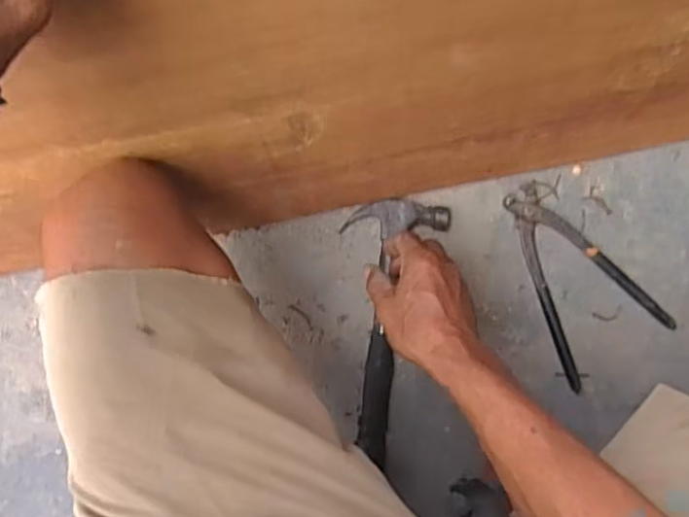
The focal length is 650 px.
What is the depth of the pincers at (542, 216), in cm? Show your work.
Opposite edges: (532, 181), (577, 394)
Actual size across the view ≈ 22.6 cm
Apparent size = √((577 − 532)² + (394 − 181)²) = 218 px
Depth = focal length × actual size / apparent size = 650 × 22.6 / 218 = 67.4 cm
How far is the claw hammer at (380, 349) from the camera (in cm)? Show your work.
Opposite edges: (446, 206), (376, 465)
Actual size across the view ≈ 28.5 cm
Apparent size = √((446 − 376)² + (465 − 206)²) = 268 px
Depth = focal length × actual size / apparent size = 650 × 28.5 / 268 = 69.1 cm
